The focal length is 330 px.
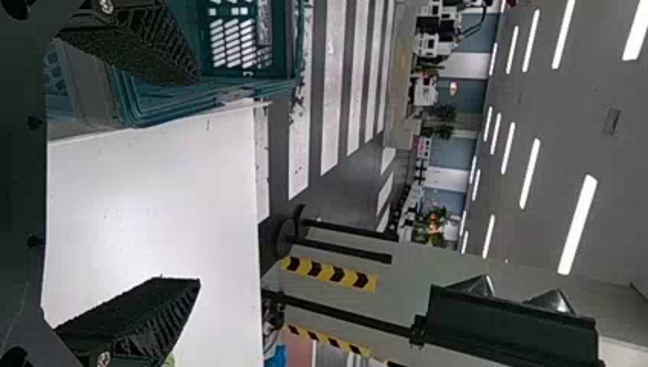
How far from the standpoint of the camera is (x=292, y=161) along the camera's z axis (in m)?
2.720

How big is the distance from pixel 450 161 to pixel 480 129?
1.779 meters

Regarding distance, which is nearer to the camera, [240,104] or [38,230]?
[38,230]

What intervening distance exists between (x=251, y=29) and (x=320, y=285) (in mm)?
2462

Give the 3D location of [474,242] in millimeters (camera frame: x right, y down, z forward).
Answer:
(4595, 1847, 10094)

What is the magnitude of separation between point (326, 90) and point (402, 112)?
4451mm

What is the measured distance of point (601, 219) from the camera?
10.468 feet

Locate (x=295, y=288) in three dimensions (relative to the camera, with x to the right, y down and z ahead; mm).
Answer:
(-238, 892, 2780)

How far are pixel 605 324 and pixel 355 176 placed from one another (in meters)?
3.209

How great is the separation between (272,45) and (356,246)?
2894 millimetres

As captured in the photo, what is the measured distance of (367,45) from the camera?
437.1 cm

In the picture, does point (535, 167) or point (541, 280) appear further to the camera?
point (535, 167)

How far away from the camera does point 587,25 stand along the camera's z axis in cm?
431.0

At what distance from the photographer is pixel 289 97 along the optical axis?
2.487 m

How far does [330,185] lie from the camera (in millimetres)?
3794

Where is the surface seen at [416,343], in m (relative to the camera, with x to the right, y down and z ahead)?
(0.454, 0.795, 1.624)

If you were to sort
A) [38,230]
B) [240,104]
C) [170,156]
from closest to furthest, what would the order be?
1. [38,230]
2. [170,156]
3. [240,104]

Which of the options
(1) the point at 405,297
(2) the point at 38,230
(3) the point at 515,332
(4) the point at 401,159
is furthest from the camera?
(4) the point at 401,159

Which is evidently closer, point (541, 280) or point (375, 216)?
point (541, 280)

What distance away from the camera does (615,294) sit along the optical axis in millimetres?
2481

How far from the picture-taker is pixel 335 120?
3575 mm

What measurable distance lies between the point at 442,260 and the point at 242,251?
8.464ft

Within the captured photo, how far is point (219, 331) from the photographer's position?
0.660 m
